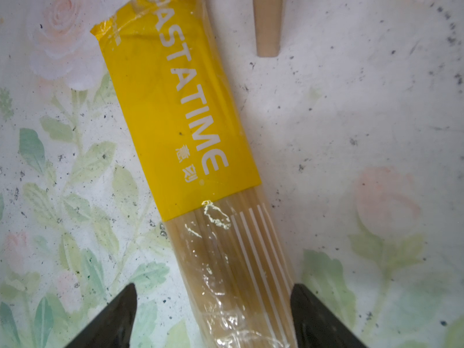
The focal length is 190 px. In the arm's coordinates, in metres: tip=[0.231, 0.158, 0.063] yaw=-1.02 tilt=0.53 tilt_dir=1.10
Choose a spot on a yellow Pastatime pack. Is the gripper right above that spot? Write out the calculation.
Yellow Pastatime pack: at (157, 38)
Where the gripper would land: (222, 275)
Error right in the image ~ -0.047 m
Error up in the image ~ 0.141 m
Image right, in the arm's axes = (cos(yaw), sin(yaw)) = (cos(-1.02), sin(-1.02)) = (0.523, -0.852)
Image up, in the arm's axes = (-sin(yaw), cos(yaw)) = (0.852, 0.523)
Move = error right * image right + error up * image up = -0.047 * (0.523, -0.852) + 0.141 * (0.852, 0.523) = (0.096, 0.114) m
Target = tip + move = (0.231, 0.158) + (0.096, 0.114) = (0.327, 0.272) m
Length of the move = sqrt(0.096**2 + 0.114**2) = 0.149 m
Lined up (within 0.02 m)? 0.149 >= 0.02, so no
